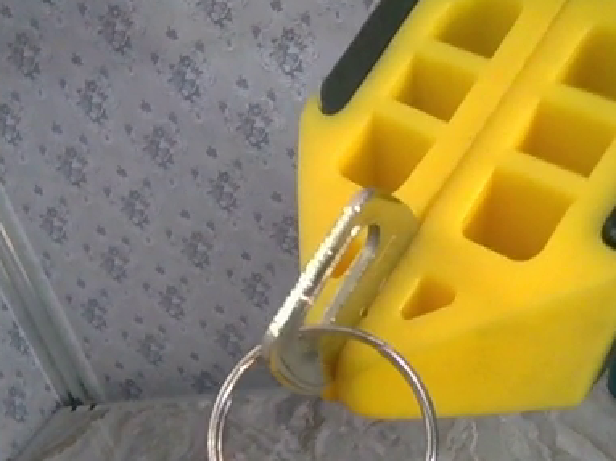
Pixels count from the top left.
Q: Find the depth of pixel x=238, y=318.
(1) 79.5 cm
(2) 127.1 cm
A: (1) 79.5 cm
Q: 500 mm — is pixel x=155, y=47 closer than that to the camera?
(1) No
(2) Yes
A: (1) No
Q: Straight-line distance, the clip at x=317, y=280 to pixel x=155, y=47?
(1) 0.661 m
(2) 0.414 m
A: (1) 0.661 m
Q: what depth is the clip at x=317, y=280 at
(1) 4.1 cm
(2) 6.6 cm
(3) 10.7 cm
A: (2) 6.6 cm
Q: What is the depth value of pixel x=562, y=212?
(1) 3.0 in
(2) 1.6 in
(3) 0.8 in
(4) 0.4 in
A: (1) 3.0 in
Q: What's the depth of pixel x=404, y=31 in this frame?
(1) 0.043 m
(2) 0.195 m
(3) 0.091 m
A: (3) 0.091 m
